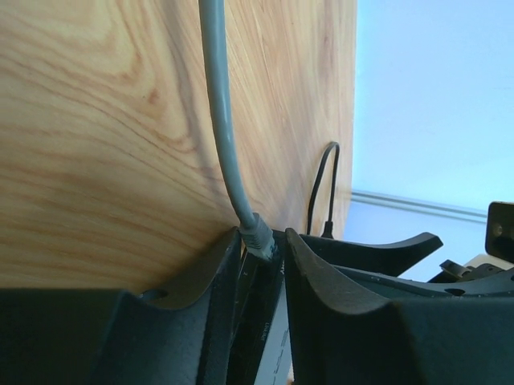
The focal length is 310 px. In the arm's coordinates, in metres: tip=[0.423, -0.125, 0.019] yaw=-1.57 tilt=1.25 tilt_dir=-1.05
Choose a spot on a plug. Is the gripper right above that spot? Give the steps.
Plug: at (257, 237)
Where the gripper would land: (260, 237)
Offset right in the picture ≈ -0.007 m
Offset up in the picture ≈ 0.004 m
Picture right, in the arm's axes = (cos(yaw), sin(yaw)) = (cos(-1.57), sin(-1.57)) = (0.001, -1.000)
Picture up, in the arm's axes = (-sin(yaw), cos(yaw)) = (1.000, 0.001)
Move = offset right × picture right + offset up × picture up = -0.007 × (0.001, -1.000) + 0.004 × (1.000, 0.001) = (0.004, 0.007) m
Target = tip + move = (0.423, -0.125) + (0.004, 0.007) = (0.427, -0.118) m
Distance to move = √(0.004² + 0.007²) = 0.008 m
Lined up (within 0.02 m)? 0.008 < 0.02, so yes
